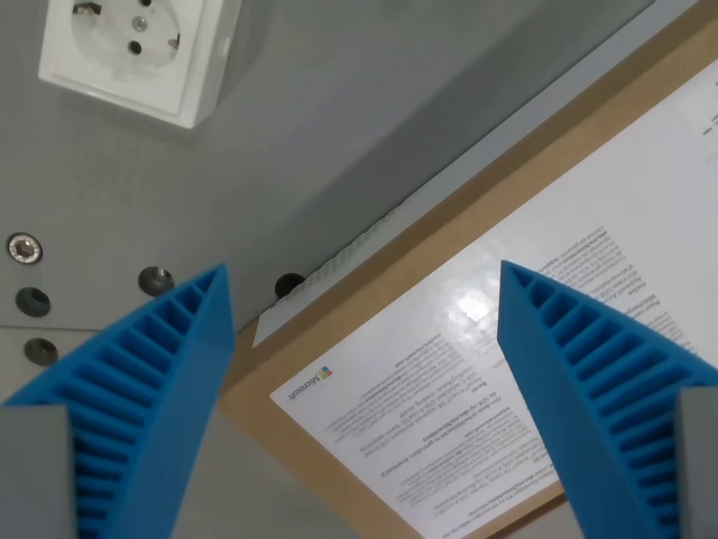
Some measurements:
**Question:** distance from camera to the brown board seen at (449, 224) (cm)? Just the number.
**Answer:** 27.7

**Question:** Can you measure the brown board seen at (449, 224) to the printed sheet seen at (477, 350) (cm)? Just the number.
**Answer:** 6.1

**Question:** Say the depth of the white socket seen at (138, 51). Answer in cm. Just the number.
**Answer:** 27.7

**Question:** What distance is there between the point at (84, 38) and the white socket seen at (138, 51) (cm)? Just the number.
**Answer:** 2.3

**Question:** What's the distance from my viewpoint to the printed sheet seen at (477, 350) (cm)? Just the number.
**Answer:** 30.1

